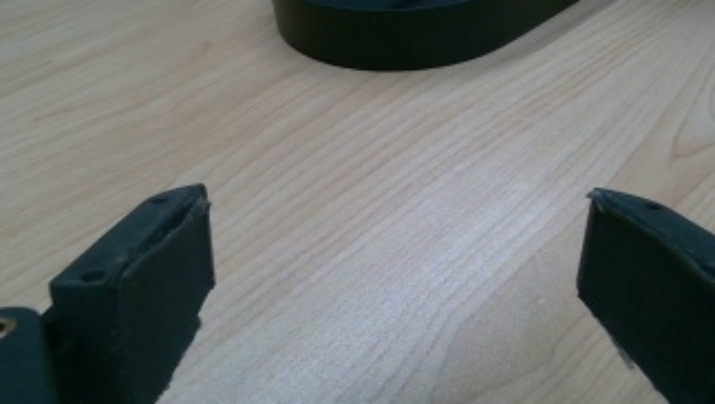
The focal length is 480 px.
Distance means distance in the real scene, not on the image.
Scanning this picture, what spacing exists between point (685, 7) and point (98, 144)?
0.977ft

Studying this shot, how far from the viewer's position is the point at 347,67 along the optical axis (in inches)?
9.23

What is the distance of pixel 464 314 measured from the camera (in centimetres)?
14.1

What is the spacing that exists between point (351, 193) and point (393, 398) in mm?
76

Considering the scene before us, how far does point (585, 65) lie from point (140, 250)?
0.213 m

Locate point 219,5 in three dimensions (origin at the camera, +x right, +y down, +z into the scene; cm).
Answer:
(-8.8, -12.6, 30.0)

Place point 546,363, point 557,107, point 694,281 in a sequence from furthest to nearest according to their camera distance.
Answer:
point 557,107 > point 546,363 > point 694,281

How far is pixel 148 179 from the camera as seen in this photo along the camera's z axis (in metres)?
0.193

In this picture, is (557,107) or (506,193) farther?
(557,107)

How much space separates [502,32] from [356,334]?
16.5cm

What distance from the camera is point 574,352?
130 millimetres

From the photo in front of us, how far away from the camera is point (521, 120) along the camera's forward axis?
197 millimetres

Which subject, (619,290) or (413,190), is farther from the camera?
(413,190)

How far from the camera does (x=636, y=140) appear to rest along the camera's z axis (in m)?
0.182

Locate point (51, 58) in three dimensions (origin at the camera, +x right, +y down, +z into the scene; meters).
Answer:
(-0.180, -0.085, 0.274)

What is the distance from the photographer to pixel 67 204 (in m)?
0.189

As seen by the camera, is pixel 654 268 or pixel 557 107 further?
pixel 557 107

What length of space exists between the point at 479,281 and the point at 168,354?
0.318 ft

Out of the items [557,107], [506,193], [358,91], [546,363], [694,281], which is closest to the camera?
[694,281]

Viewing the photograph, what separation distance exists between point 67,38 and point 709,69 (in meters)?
0.347

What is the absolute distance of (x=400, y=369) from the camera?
0.131 meters

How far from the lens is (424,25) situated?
21.3 centimetres

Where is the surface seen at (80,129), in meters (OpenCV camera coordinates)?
(-0.131, -0.034, 0.222)
